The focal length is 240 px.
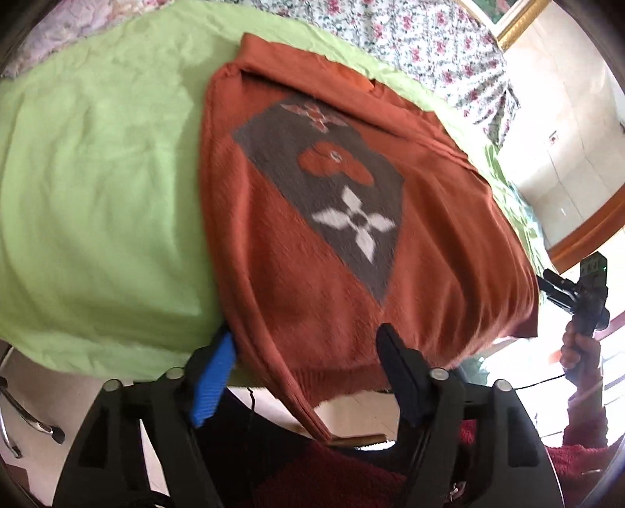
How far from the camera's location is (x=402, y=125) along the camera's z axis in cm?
31.1

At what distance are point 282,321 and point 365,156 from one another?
0.176m

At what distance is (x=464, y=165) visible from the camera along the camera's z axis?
351 millimetres

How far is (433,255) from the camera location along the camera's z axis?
174 millimetres

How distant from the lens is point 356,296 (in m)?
0.137

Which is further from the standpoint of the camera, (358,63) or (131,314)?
(358,63)

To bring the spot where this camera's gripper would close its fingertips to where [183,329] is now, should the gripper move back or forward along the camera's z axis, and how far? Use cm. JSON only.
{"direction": "back", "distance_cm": 3.0}

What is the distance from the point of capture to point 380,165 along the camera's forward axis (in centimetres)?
21.4

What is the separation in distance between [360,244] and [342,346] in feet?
0.218

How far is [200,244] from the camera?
113 millimetres

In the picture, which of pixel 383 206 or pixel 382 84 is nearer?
pixel 383 206

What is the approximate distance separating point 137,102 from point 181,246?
16.0 cm

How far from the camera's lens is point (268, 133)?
16.8 centimetres

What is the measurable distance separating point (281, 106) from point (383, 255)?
17.1 centimetres

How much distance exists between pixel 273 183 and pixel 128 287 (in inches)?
4.13

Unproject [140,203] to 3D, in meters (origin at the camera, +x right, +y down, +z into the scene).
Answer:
(-0.093, -0.032, 0.106)

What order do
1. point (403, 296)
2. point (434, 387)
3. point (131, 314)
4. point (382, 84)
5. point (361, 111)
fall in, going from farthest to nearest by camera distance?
1. point (382, 84)
2. point (361, 111)
3. point (403, 296)
4. point (131, 314)
5. point (434, 387)

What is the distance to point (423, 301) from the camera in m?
0.154

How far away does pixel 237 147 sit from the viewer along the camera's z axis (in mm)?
145

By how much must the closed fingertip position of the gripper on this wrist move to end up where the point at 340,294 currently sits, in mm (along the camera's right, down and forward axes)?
(19, -16, 3)

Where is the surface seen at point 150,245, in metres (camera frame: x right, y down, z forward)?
(-0.079, -0.008, 0.102)

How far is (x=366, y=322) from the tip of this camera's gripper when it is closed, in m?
0.034

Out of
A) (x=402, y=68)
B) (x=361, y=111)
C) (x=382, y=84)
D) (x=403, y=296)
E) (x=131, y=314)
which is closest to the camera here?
(x=131, y=314)

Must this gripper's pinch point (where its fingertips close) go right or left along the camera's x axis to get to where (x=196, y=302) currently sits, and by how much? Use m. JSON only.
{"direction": "left", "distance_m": 0.053}

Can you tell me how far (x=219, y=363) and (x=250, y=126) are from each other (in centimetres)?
16.7

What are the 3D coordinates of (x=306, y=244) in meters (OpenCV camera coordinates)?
(-0.001, -0.009, 0.137)

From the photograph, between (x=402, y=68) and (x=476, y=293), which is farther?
(x=402, y=68)
